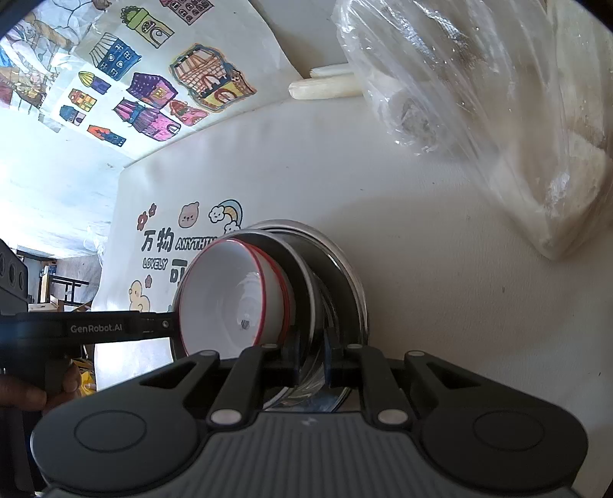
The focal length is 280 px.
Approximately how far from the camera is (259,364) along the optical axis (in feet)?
0.273

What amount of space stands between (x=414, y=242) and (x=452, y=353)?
83 mm

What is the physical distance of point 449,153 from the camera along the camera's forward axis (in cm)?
18.4

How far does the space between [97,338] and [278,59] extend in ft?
0.925

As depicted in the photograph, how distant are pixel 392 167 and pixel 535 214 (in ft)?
0.430

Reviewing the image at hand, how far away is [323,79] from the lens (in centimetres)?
23.5

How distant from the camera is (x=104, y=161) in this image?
17.05 inches

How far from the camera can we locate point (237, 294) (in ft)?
0.562

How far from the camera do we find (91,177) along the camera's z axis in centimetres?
50.0

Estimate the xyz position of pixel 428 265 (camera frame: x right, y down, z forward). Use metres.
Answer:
(0.082, -0.001, 0.189)

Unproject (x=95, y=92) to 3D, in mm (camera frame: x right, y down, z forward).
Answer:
(-285, -231, 242)

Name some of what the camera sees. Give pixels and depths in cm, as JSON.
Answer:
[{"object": "bowls", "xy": [226, 299], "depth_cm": 17.4}]

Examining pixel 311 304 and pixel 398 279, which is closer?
pixel 311 304

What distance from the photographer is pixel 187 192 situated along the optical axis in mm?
335

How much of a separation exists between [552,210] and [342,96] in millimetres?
221

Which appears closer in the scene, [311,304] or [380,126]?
[311,304]

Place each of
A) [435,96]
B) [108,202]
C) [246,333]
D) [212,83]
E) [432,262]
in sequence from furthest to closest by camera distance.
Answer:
[108,202] > [212,83] > [432,262] > [246,333] > [435,96]

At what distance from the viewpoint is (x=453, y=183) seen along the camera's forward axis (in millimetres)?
188
